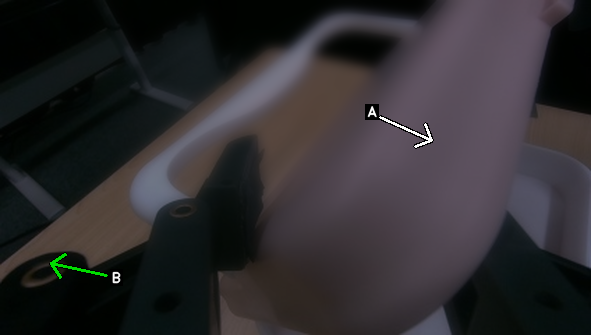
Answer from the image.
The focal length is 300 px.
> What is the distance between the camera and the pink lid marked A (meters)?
0.072
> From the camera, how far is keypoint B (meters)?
0.061
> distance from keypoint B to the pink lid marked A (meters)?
0.087
